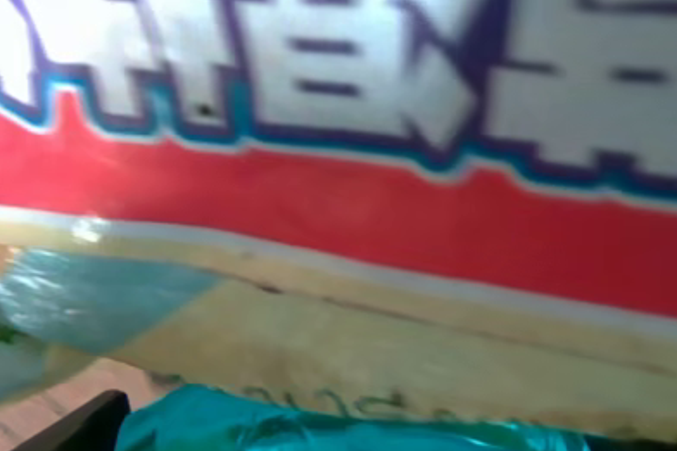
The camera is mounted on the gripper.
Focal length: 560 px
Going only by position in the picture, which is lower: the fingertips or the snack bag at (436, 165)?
the fingertips

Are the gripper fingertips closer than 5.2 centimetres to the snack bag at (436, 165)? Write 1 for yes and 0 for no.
0

